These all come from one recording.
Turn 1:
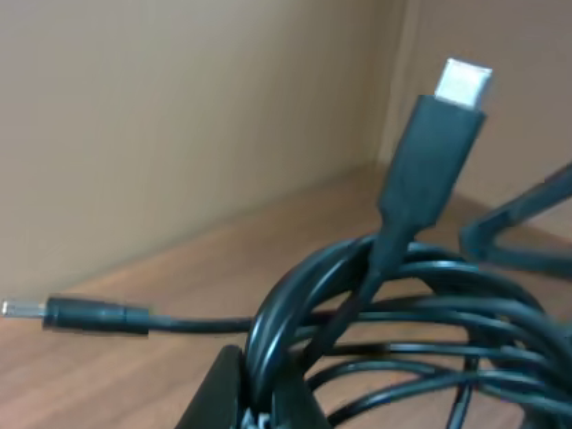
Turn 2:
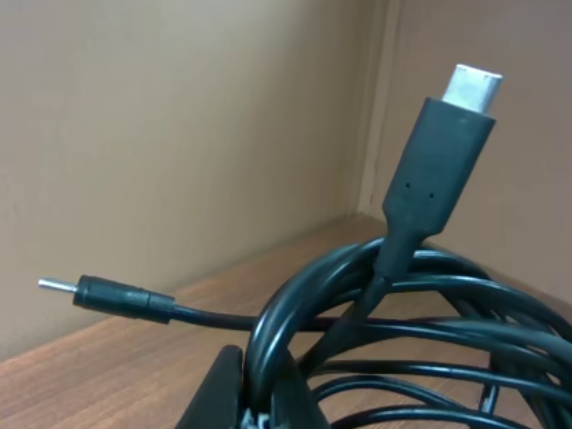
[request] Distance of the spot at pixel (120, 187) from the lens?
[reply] 61.6 centimeters.
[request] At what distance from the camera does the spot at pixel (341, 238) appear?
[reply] 93.0 centimeters.
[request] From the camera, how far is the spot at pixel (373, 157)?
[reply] 98.3 centimeters.
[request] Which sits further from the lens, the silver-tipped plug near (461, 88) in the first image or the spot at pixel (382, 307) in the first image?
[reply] The spot at pixel (382, 307) in the first image.
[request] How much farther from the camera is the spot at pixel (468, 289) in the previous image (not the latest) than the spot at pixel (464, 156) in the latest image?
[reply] 2.7 centimeters.
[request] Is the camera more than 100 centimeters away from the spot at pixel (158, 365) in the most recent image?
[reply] Nope.
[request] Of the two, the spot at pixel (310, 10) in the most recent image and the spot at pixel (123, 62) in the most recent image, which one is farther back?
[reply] The spot at pixel (310, 10) in the most recent image.
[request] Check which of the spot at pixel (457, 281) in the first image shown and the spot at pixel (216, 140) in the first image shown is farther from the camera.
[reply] The spot at pixel (216, 140) in the first image shown.
